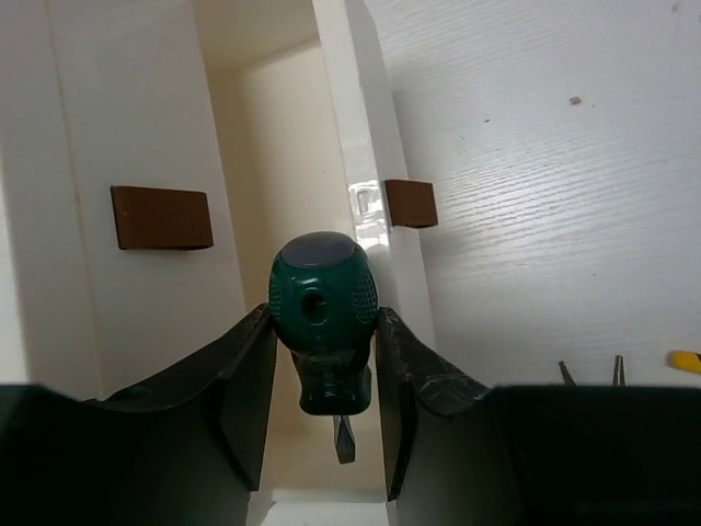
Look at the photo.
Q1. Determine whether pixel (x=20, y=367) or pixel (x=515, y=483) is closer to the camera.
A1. pixel (x=515, y=483)

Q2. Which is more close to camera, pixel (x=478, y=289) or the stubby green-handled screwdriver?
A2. stubby green-handled screwdriver

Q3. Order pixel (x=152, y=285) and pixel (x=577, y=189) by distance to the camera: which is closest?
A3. pixel (x=152, y=285)

